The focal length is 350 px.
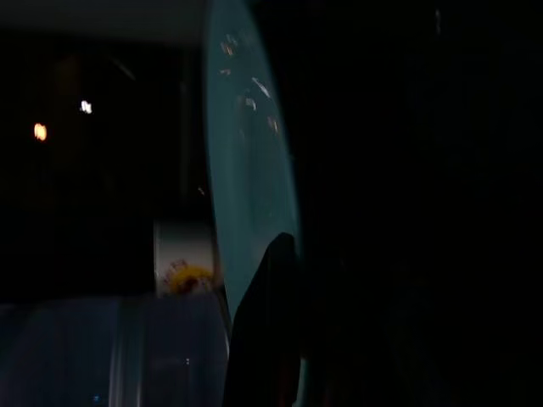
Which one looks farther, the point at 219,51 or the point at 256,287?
the point at 219,51

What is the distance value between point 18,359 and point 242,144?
289mm

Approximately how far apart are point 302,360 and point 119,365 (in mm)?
293

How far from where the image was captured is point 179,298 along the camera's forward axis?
356mm

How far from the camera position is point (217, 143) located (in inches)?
9.06

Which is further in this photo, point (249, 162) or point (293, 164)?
point (249, 162)

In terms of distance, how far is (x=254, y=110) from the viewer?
0.183m

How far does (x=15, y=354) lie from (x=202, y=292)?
0.171 m

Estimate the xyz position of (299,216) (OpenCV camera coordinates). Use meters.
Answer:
(0.006, 0.004, 0.085)

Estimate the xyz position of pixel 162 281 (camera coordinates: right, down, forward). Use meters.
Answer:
(-0.113, 0.081, 0.344)

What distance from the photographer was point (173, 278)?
0.348 meters

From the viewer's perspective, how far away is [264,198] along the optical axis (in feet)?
0.614

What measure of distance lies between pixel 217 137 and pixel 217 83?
3.8 centimetres

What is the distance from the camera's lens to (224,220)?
24.1 centimetres

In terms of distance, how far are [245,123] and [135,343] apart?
0.244 meters

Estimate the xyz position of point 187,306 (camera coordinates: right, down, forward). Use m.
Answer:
(-0.090, 0.109, 0.350)

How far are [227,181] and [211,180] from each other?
18mm

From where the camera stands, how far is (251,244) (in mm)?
209

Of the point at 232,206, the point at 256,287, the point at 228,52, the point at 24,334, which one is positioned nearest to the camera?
the point at 256,287

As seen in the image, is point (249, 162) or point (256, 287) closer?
point (256, 287)

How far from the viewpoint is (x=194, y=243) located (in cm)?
36.5

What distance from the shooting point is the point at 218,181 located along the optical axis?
0.239 m

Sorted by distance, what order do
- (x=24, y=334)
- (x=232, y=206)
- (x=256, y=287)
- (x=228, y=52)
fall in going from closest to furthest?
1. (x=256, y=287)
2. (x=228, y=52)
3. (x=232, y=206)
4. (x=24, y=334)
